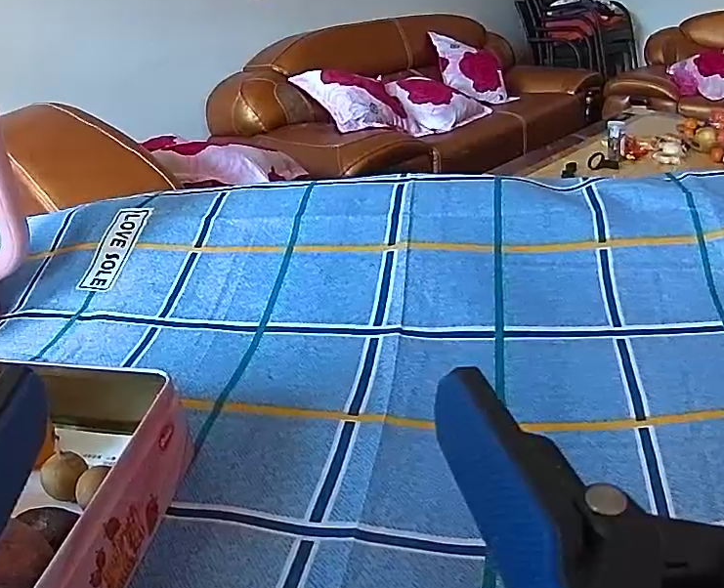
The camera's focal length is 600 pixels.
> Estimate the distance from the camera to point <387, 238>. (Unit: meters)
around 0.44 meters
> Estimate the distance from the camera to point <123, 145>. (Unit: meters)
around 1.19 meters
> Estimate the distance from the camera to point <470, 95>. (Unit: meters)
around 2.84 meters
> Estimate the distance from the camera to point <667, 93>. (Unit: meters)
around 2.86 meters
> Estimate the distance from the camera to point <645, 108>. (Unit: meters)
around 2.80 meters
> Estimate the distance from the camera to point <180, 324>. (Unit: meters)
around 0.41 meters
